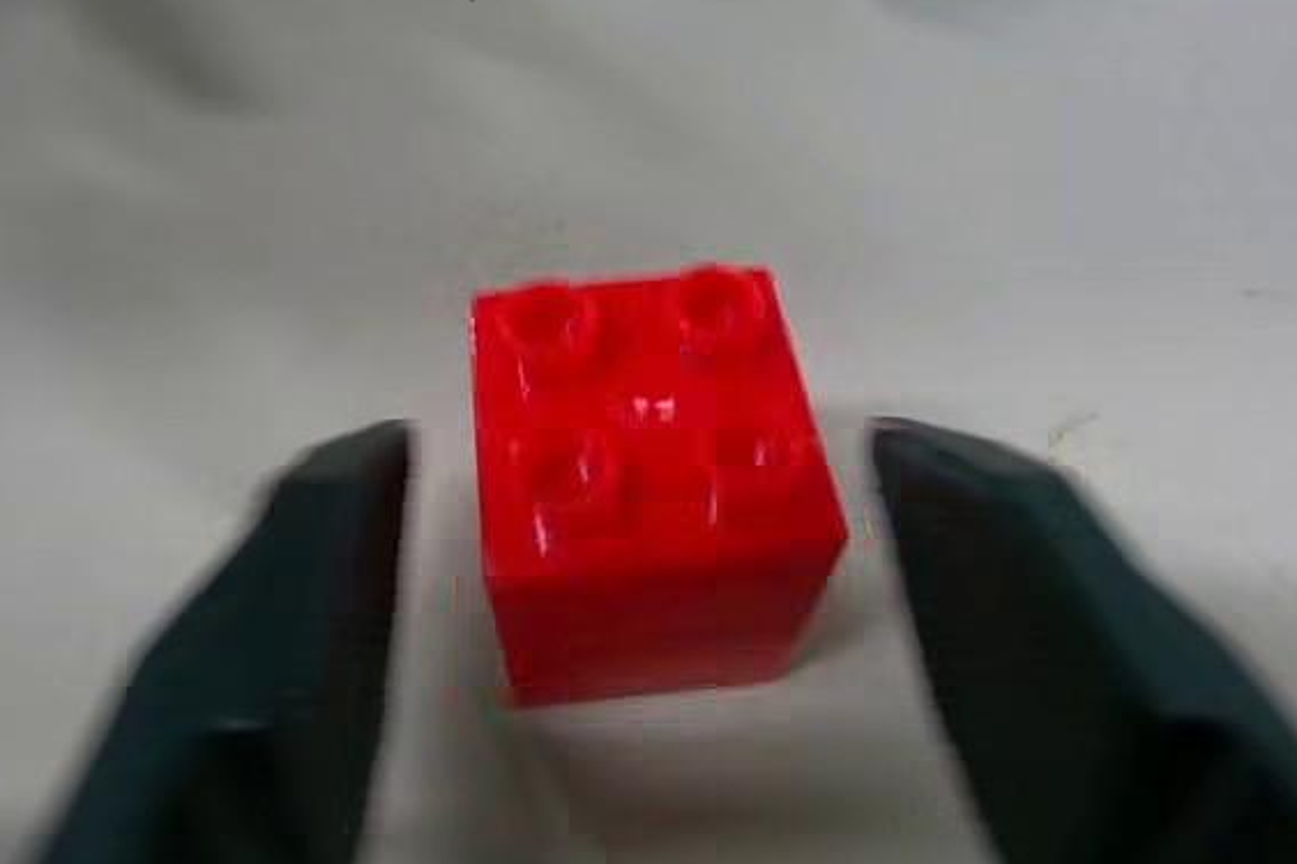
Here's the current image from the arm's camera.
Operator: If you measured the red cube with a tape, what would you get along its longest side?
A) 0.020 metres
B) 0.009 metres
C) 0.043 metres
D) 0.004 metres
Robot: C)
